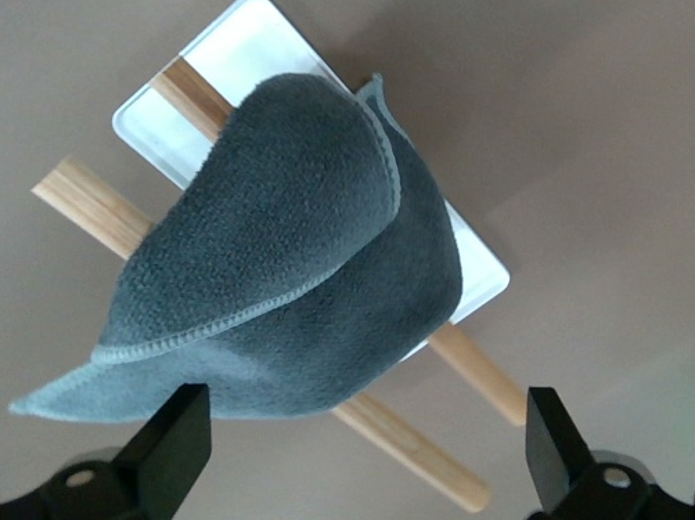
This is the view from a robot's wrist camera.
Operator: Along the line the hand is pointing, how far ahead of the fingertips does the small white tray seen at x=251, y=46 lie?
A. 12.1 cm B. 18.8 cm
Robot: A.
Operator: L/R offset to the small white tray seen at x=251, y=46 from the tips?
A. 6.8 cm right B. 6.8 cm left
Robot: B.
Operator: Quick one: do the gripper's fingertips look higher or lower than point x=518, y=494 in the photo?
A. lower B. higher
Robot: B.
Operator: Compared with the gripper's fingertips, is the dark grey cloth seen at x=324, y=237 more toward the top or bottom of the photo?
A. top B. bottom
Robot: A.
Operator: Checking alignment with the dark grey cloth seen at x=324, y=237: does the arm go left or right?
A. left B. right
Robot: A.
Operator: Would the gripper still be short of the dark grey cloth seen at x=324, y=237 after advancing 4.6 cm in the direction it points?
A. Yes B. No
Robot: B.
